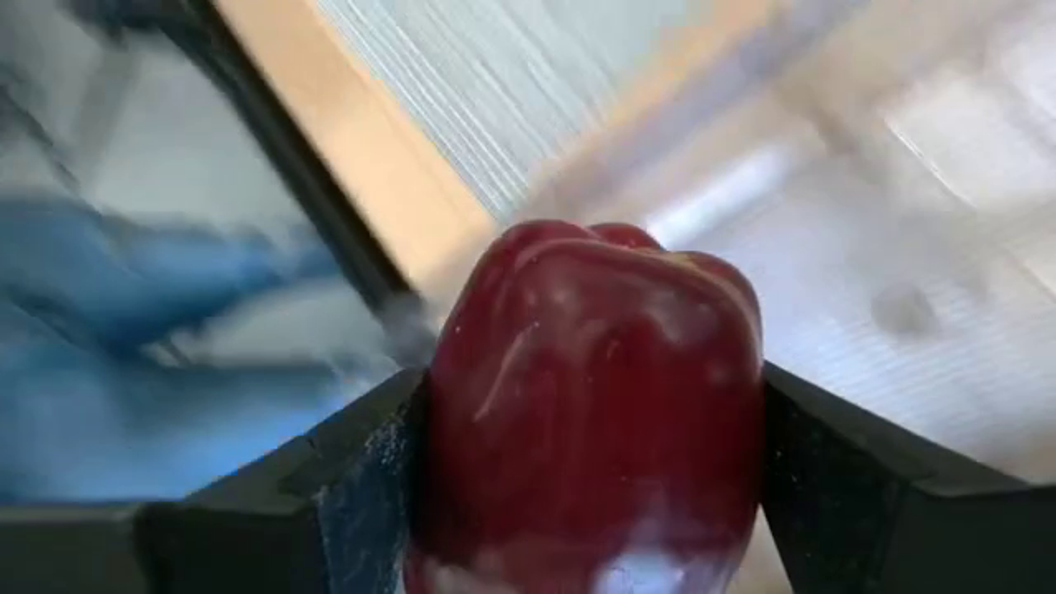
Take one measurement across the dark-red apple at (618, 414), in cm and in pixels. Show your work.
Physical span ~ 5.4 cm
Edges: (431, 403), (762, 423)
Span in the image = sqrt((762 - 431)**2 + (423 - 403)**2) = 332 px
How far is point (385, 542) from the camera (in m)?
0.075
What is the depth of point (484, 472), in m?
0.081
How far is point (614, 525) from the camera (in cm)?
7.7
